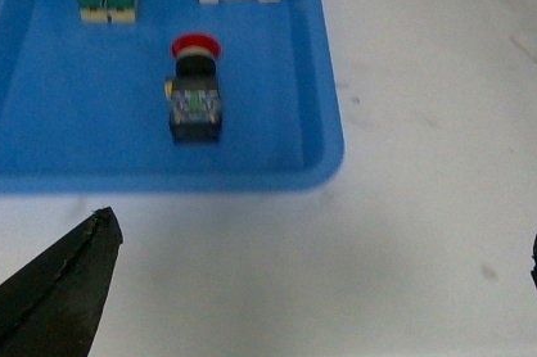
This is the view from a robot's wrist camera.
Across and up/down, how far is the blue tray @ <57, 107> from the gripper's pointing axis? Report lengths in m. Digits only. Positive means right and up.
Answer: [-0.166, -0.118]
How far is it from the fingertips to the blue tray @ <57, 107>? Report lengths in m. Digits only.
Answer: 0.322
